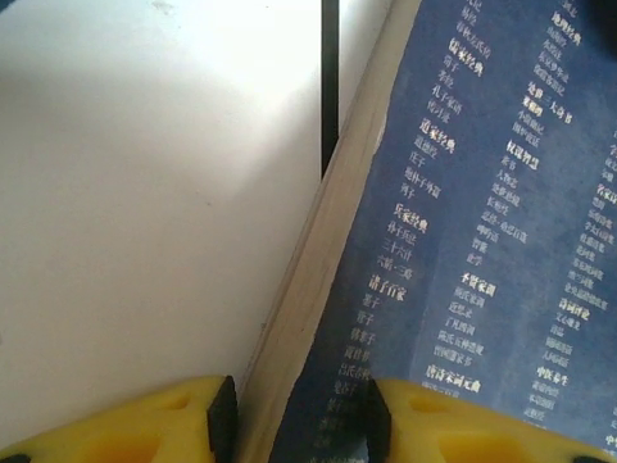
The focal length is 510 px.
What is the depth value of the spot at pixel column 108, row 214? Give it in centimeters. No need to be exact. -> I'd say 8 centimeters.
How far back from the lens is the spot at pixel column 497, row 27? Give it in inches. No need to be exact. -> I'd say 4 inches.
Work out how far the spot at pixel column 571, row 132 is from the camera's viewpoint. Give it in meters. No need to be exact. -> The spot at pixel column 571, row 132 sits about 0.12 meters away.
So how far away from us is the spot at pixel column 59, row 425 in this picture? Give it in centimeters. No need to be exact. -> The camera is 8 centimeters from the spot at pixel column 59, row 425.
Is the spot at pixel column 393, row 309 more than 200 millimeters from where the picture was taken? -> no
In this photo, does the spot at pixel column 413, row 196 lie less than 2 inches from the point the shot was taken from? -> no
